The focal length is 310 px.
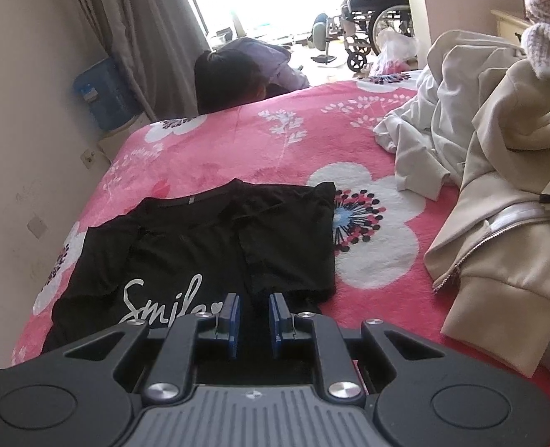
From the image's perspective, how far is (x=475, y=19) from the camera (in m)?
1.090

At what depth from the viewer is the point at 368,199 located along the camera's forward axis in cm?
41.6

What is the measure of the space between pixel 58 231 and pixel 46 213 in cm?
10.9

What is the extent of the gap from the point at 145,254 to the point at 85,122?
54.86 inches

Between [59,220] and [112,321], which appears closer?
[112,321]

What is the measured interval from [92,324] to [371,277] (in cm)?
38.1

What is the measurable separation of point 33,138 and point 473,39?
5.246 ft

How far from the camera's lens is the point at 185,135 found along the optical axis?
2.364 ft

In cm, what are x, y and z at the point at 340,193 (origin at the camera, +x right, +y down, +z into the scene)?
(9.5, -4.4, 44.5)

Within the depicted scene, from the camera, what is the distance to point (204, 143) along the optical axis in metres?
0.668

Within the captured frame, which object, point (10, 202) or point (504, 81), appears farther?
point (10, 202)

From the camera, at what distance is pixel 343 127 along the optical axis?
1.828 ft

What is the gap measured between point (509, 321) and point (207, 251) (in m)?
0.375

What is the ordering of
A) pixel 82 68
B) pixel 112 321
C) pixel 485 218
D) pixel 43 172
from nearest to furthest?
pixel 485 218 → pixel 112 321 → pixel 43 172 → pixel 82 68

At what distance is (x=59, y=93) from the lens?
120.3 cm

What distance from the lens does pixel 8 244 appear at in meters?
0.923

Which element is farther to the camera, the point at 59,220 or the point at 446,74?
the point at 59,220

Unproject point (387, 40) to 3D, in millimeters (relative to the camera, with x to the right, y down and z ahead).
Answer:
(712, -1130, 1597)

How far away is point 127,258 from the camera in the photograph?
453mm

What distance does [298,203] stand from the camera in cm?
43.2

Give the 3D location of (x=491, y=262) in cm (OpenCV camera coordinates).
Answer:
(20.5, 3.6, 24.0)

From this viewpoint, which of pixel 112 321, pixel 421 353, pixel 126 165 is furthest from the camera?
pixel 126 165

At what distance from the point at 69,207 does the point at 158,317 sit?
4.226 ft
